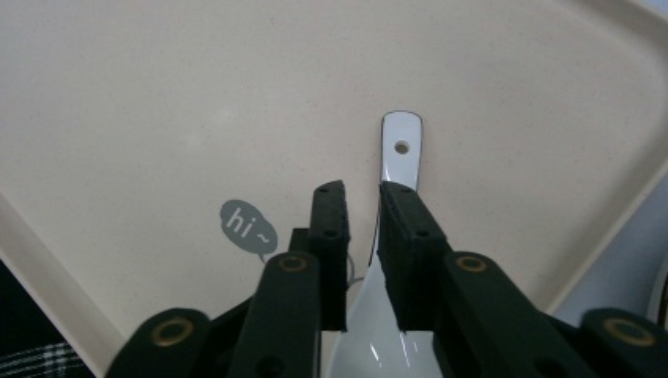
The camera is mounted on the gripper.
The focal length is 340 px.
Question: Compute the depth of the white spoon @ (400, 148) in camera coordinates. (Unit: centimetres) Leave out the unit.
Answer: 15.1

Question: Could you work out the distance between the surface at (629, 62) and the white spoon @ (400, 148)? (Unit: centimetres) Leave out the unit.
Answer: 10.4

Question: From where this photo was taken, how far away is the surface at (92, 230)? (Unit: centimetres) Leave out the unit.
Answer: 16.5

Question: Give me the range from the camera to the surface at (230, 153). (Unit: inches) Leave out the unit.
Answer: 6.4

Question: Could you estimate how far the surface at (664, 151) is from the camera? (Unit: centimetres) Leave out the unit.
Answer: 13.3

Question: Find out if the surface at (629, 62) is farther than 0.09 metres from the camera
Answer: Yes

